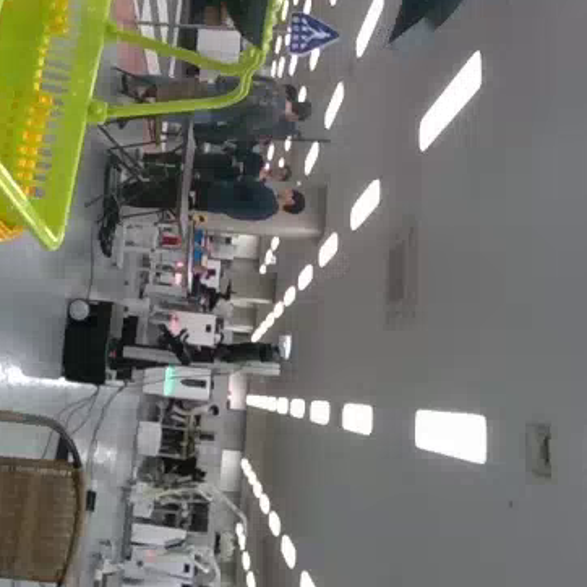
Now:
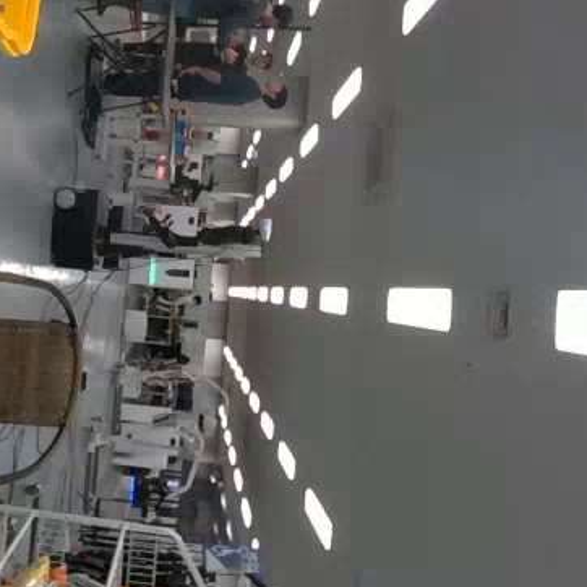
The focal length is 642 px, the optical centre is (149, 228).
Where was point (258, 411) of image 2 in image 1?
[279, 534]
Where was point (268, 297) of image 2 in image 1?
[288, 409]
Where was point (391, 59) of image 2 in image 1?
[410, 174]
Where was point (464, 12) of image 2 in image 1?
[482, 131]
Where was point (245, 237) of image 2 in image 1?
[263, 354]
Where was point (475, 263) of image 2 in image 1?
[509, 390]
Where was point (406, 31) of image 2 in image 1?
[423, 147]
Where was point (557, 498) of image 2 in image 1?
out of view
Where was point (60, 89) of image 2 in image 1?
[78, 200]
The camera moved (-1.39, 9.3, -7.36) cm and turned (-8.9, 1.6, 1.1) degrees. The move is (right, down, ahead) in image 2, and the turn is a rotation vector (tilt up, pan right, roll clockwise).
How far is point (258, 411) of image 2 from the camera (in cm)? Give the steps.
In image 1: (279, 534)
Lens distortion: small
Without the rotation = (279, 534) rotated by (8.9, -1.6, -1.1) degrees = (258, 416)
Disparity in y = 416 - 411 = 5 px, too small to triangulate
Depth by eye ≈ 839.1 cm
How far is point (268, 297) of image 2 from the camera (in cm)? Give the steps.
In image 1: (288, 409)
Lens distortion: small
Without the rotation = (288, 409) rotated by (8.9, -1.6, -1.1) degrees = (268, 302)
Disparity in y = 302 - 297 = 5 px, too small to triangulate
Depth by eye ≈ 832.3 cm
